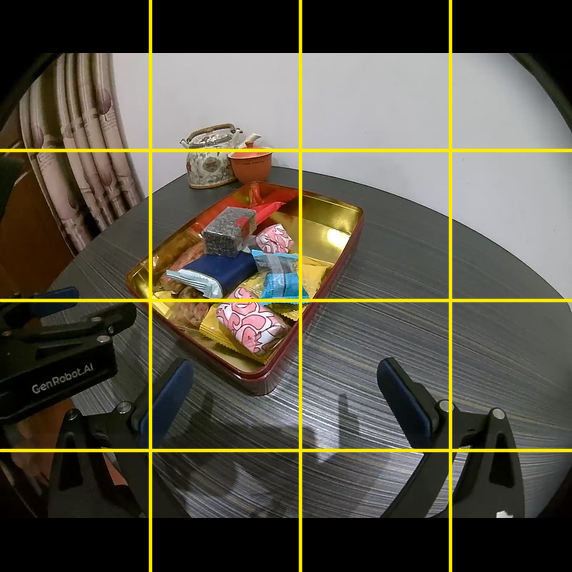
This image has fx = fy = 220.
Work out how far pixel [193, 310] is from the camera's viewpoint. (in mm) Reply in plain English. The z-distance from the camera to pixel [193, 310] is 193 millimeters.
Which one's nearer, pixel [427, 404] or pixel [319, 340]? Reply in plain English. Of pixel [427, 404] and pixel [319, 340], nearest the camera position is pixel [427, 404].
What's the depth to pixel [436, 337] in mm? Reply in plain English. The distance between the camera and pixel [436, 337] comes out to 189 millimeters.
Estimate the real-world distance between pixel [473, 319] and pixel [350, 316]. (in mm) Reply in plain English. Measured point to point, pixel [473, 319] and pixel [350, 316] are 172 millimeters apart.
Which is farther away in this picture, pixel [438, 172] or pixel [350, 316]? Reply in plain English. Of the pair pixel [438, 172] and pixel [350, 316], the one farther out is pixel [438, 172].
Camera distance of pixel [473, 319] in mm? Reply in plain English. Along the camera's viewing axis, pixel [473, 319] is 200 millimeters out.
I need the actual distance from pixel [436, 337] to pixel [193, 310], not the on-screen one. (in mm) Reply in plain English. The straight-line distance between pixel [436, 337] and pixel [193, 310] is 246 millimeters.
